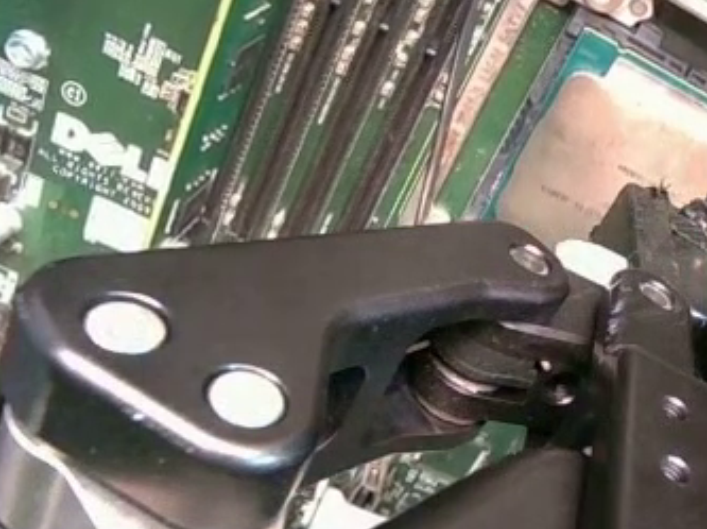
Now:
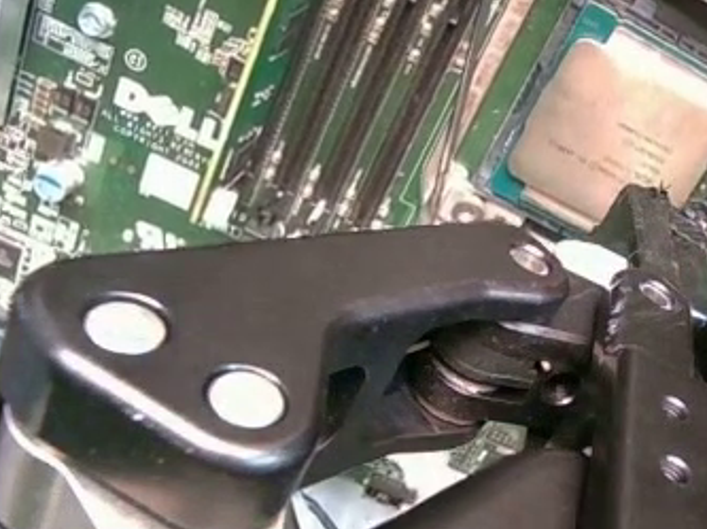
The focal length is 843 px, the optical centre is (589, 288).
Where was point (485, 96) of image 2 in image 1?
[468, 134]
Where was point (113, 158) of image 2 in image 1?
[53, 201]
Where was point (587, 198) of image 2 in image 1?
hidden
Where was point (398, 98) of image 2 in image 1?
[370, 136]
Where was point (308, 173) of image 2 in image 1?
[272, 217]
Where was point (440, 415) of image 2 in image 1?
on the gripper
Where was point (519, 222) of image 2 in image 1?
hidden
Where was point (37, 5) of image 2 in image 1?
out of view
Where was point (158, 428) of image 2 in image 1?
on the gripper
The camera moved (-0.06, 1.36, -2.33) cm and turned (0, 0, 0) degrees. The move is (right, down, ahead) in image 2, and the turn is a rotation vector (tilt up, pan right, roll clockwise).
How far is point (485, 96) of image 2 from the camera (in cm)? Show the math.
Same point in image 1: (468, 134)
Lens distortion: small
Without the rotation = (468, 134) rotated by (0, 0, 0) degrees = (468, 134)
Parallax in y = 134 - 96 = 38 px
Pixels from centre = 134 - 288 = -154 px
Depth = (focal length × move down - pixels from centre × move ahead) / parallax = (843 × 1.36 - (-154) × (-2.33)) / 38 = (1146.48 - 358.82) / 38 = 787.66 / 38 = 20.7 cm
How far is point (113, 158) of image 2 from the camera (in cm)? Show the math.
Same point in image 1: (53, 201)
Lens distortion: small
Without the rotation = (53, 201) rotated by (0, 0, 0) degrees = (53, 201)
Parallax in x = 53 - 113 = -60 px
Pixels from centre = 53 - 589 = -536 px
Depth = (focal length × move right - pixels from centre × move ahead) / parallax = (843 × (-0.06) - (-536) × (-2.33)) / (-60) = (-50.58 - 1248.88) / (-60) = -1299.46 / (-60) = 21.7 cm
